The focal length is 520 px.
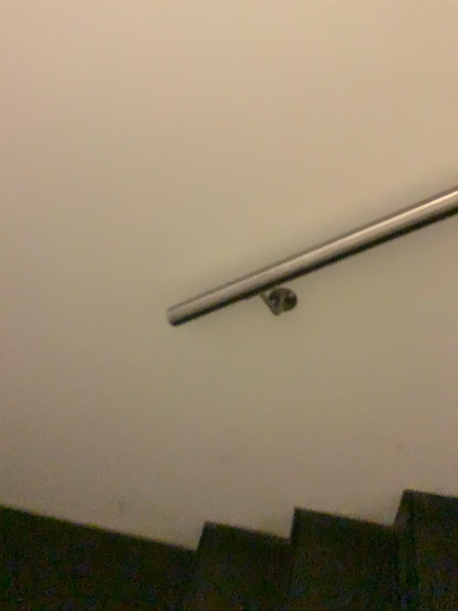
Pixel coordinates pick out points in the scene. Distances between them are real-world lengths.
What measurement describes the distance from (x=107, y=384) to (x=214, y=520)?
1.95 ft

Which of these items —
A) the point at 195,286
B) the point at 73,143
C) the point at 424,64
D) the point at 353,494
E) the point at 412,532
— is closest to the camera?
the point at 424,64

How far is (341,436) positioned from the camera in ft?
4.12

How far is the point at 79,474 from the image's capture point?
5.26 feet

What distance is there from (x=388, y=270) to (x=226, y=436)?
2.09 feet

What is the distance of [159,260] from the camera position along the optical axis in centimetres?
108

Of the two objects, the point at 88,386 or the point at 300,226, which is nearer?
the point at 300,226

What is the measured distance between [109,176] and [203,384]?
0.54 m

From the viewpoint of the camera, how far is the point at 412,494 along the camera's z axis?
131 centimetres

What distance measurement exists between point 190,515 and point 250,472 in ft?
1.07

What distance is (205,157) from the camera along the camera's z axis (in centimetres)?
93

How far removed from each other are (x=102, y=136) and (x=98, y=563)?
4.54 ft

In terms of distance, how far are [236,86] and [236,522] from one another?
1.25 m

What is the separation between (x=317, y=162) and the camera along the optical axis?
89 cm

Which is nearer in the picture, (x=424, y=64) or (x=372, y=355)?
(x=424, y=64)

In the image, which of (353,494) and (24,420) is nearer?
(353,494)

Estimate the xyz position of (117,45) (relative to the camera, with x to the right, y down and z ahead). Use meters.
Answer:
(-0.18, -0.42, 0.85)

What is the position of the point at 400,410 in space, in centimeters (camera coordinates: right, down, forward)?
(39, 25, 117)

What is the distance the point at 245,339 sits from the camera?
3.77ft

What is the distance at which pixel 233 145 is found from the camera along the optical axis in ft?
2.97

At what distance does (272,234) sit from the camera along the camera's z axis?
3.26 feet

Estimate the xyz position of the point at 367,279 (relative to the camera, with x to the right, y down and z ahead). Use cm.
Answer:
(27, -4, 100)

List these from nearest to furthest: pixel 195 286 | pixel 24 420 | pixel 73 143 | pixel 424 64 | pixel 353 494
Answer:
pixel 424 64 < pixel 73 143 < pixel 195 286 < pixel 353 494 < pixel 24 420
